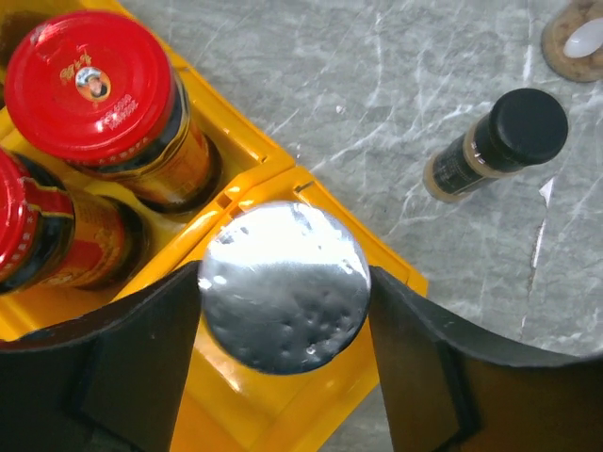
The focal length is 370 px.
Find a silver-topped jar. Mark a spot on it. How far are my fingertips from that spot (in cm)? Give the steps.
Where the fingertips would meet: pixel (285, 272), depth ≈ 14.9 cm
Silver-topped jar: pixel (282, 272), depth ≈ 12.1 cm
Forward = object depth − fingertip depth = 12.1 − 14.9 = -2.8 cm
Right of the fingertips ≈ 0.0 cm
Down from the fingertips ≈ -0.3 cm
Total distance = √(forward² + right² + down²) = √((-2.8)² + 0.0² + (-0.3)²) = 2.8 cm
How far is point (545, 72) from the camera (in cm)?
30.5
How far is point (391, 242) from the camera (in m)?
0.281
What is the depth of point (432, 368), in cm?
7.5
